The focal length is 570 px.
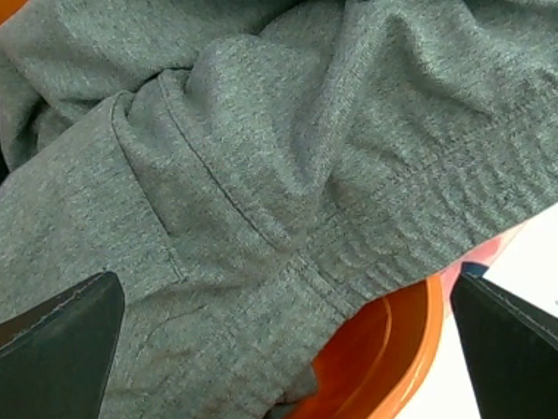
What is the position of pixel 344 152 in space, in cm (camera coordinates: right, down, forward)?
(2.8, -2.4, 24.4)

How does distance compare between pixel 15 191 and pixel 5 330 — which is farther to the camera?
pixel 15 191

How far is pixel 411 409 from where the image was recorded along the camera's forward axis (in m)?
0.410

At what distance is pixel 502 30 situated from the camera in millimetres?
216

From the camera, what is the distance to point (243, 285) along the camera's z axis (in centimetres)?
26.3

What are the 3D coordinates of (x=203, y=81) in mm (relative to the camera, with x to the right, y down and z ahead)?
(-31, -52, 235)

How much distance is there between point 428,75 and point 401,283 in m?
0.098

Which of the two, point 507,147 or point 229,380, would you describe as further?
point 229,380

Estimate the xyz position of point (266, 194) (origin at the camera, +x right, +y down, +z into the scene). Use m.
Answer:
(-0.005, -0.006, 0.227)

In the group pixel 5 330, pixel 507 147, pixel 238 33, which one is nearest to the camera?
pixel 5 330

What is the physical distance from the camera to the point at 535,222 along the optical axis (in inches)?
20.78

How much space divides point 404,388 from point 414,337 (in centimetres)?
3.0

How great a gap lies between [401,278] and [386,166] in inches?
2.18

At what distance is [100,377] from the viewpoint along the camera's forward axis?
0.435ft

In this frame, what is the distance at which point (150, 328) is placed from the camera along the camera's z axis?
0.255 meters

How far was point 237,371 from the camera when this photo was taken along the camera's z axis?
27.2 cm

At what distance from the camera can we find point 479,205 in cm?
24.0

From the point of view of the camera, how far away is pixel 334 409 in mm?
321

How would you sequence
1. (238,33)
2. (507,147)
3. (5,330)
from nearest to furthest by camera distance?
(5,330) → (507,147) → (238,33)

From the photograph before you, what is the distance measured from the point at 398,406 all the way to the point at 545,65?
148 mm

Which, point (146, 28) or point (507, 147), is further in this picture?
point (146, 28)

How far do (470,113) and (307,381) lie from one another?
16.6cm

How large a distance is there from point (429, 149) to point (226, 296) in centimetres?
11.3
